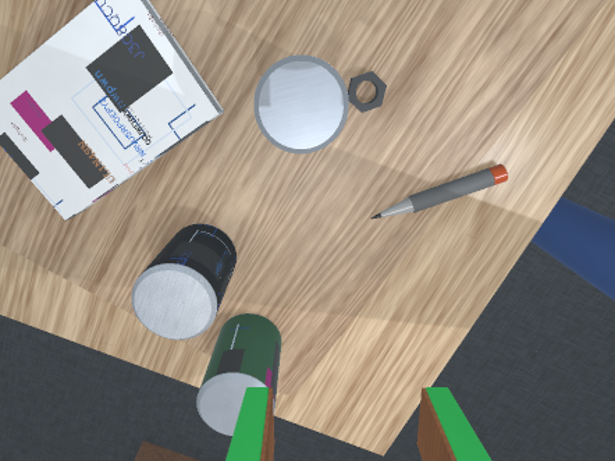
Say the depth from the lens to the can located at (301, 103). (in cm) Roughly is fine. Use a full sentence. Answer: The can located at (301, 103) sits 28 centimetres from the camera.
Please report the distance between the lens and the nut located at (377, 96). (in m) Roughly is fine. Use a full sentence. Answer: The camera sees the nut located at (377, 96) at a depth of 0.37 metres.
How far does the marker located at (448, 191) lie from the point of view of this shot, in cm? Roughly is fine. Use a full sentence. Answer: The marker located at (448, 191) has a depth from the camera of 40 centimetres.
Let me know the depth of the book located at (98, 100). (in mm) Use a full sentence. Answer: The estimated depth of the book located at (98, 100) from the camera is 362 millimetres.
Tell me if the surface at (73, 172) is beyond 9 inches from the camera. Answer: Yes.
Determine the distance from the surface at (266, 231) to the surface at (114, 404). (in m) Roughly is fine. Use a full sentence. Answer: distance from the surface at (266, 231) to the surface at (114, 404) is roughly 1.23 metres
